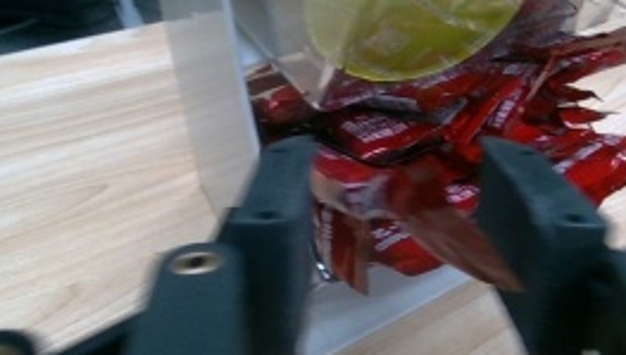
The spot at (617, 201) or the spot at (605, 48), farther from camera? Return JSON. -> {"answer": "spot at (617, 201)"}
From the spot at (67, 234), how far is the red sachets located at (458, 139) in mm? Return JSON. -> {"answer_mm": 212}
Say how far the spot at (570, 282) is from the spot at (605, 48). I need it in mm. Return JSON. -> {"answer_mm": 116}
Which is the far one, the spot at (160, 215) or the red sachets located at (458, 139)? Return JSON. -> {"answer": "spot at (160, 215)"}
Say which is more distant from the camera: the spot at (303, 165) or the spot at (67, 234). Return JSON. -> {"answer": "spot at (67, 234)"}
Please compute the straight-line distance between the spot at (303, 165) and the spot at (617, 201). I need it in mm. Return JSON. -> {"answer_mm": 256}
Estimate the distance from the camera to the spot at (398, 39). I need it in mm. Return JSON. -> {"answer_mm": 122}
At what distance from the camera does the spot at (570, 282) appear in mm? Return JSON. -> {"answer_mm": 74}
